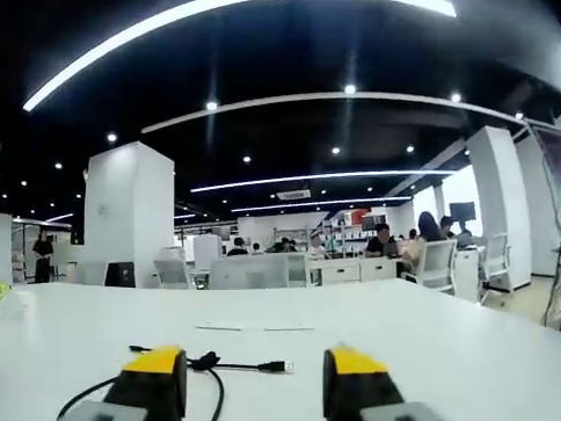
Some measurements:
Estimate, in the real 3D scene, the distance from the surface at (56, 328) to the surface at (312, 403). About 2 feet.
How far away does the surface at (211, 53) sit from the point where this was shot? About 7 feet.
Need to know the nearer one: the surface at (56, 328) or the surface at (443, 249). The surface at (56, 328).
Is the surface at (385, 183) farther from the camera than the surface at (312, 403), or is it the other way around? The surface at (385, 183).
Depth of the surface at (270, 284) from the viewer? About 4 feet.
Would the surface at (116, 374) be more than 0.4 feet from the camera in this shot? Yep.
